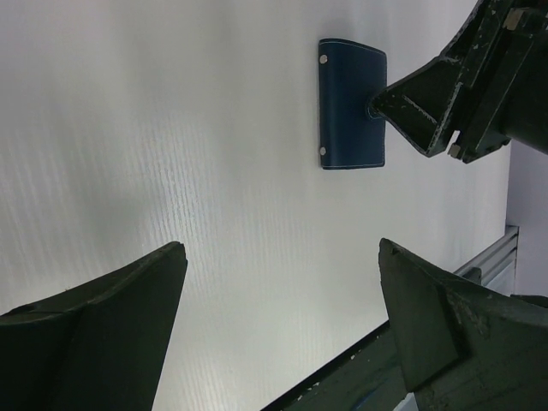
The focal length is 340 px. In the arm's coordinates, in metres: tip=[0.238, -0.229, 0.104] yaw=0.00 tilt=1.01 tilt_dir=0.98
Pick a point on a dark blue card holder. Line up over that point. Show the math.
Dark blue card holder: at (353, 68)
Spot straight below the gripper: (190, 226)
Gap right in the picture ≈ 0.133 m
Gap up in the picture ≈ 0.119 m
Picture right, in the arm's axes = (cos(yaw), sin(yaw)) = (cos(0.00), sin(0.00)) = (1.000, 0.000)
Picture up, in the arm's axes = (-sin(yaw), cos(yaw)) = (0.000, 1.000)
Move = gap right × picture right + gap up × picture up = 0.133 × (1.000, 0.000) + 0.119 × (0.000, 1.000) = (0.133, 0.119) m
New position = tip + move = (0.238, -0.229) + (0.133, 0.119) = (0.371, -0.110) m
Length of the move = √(0.133² + 0.119²) = 0.178 m
Lined up before moving (within 0.02 m)? 0.178 ≥ 0.02, so no
